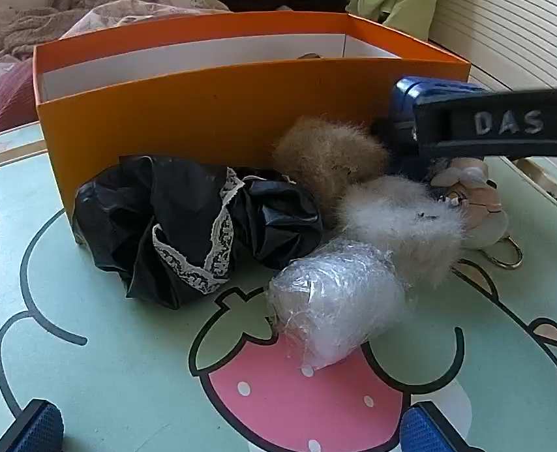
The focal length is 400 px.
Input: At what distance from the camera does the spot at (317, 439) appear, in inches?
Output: ~4.2 inches
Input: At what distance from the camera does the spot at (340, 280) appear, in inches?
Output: ~4.6 inches
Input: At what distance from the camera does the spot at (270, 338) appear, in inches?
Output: ~5.3 inches
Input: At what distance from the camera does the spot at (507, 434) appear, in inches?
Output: ~4.3 inches
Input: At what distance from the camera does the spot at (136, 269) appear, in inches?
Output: ~4.9 inches
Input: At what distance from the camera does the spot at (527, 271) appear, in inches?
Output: ~6.9 inches
